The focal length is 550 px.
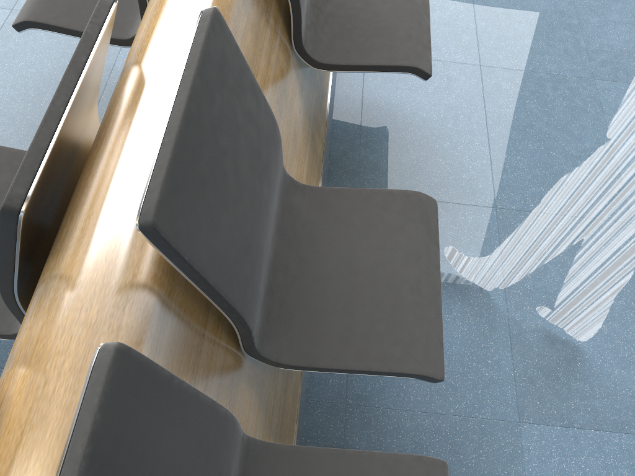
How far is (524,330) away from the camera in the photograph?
1697 mm

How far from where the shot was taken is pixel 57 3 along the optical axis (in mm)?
1708

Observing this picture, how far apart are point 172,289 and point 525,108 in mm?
1799

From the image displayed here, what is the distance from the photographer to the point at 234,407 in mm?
1091

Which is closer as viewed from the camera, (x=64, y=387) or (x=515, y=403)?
(x=64, y=387)

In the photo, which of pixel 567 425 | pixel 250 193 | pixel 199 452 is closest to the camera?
pixel 199 452

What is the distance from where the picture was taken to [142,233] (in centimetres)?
77

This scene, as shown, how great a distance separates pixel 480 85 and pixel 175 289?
1.77 metres

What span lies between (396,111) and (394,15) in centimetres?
42

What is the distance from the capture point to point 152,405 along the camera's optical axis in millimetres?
710

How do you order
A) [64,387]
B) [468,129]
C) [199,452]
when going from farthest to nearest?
[468,129] → [199,452] → [64,387]

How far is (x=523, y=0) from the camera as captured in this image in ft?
8.50

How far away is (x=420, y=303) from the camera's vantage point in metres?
1.26

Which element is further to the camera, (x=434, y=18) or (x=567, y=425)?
(x=434, y=18)

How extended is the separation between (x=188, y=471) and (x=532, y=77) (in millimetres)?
2133

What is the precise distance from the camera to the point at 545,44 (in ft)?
7.99

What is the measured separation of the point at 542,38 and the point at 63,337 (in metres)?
2.40

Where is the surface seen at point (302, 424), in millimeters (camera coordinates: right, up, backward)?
(-41, -501, -1480)

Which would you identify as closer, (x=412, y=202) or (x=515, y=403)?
(x=412, y=202)

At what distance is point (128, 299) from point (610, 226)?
43.1 inches

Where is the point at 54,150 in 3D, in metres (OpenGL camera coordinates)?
(-0.41, 0.13, -0.85)

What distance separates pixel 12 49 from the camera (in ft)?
7.08

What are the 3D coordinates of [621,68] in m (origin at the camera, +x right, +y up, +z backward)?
(1.32, 0.74, -2.39)
